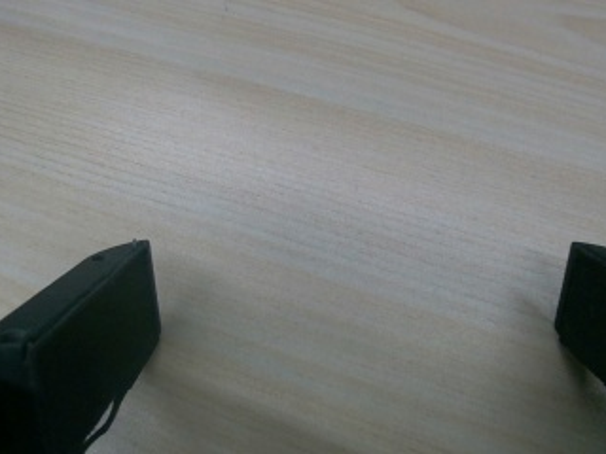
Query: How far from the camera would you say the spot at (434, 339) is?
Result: 94 mm
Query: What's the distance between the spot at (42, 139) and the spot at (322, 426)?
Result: 113 mm
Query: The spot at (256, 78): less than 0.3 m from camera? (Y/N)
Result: Y
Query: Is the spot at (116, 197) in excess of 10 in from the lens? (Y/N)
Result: N
